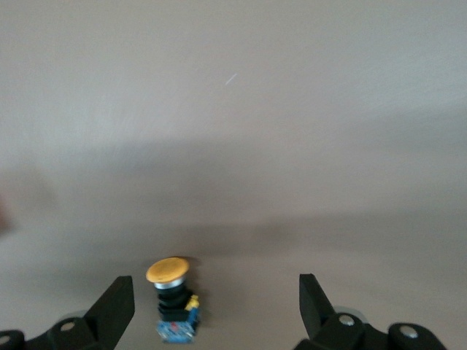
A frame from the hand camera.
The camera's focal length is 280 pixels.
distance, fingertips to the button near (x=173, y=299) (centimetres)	12.5
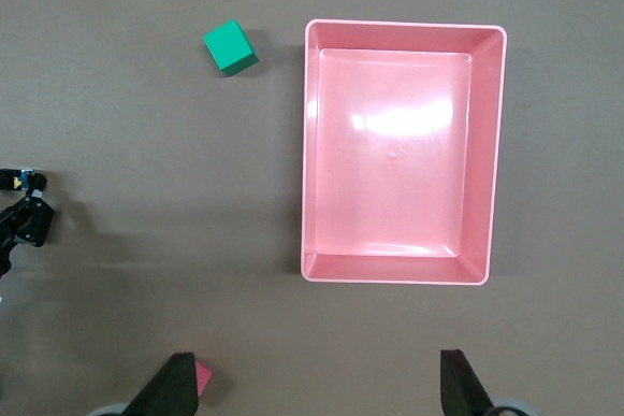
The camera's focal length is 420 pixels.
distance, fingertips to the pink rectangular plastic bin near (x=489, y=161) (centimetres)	44.5
